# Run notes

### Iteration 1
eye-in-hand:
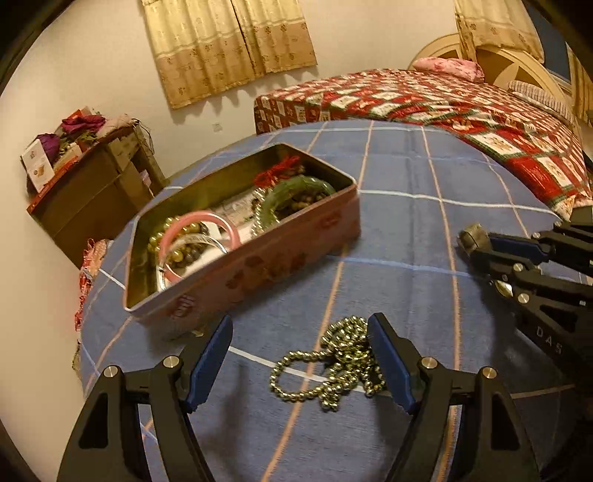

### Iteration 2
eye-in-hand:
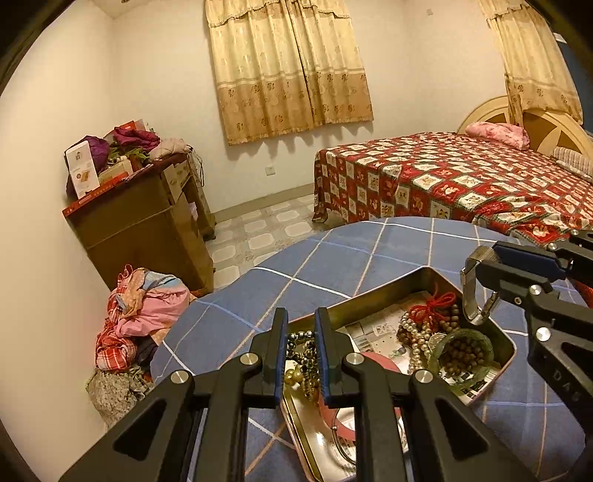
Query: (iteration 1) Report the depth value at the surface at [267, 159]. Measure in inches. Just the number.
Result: 10.3
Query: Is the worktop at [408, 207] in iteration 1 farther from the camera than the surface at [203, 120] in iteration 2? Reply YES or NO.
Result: NO
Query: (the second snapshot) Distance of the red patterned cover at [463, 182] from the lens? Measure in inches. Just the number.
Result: 20.7
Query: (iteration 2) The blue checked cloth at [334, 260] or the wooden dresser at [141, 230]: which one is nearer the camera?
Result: blue checked cloth
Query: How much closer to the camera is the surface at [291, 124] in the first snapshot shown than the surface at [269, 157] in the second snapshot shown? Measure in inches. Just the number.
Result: 43.9
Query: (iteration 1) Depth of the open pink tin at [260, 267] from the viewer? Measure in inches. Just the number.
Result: 6.2
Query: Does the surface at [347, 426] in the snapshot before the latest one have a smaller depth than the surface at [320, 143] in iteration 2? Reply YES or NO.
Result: YES
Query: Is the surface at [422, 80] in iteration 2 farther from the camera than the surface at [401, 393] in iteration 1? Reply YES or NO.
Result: YES
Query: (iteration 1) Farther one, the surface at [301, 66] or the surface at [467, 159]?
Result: surface at [301, 66]
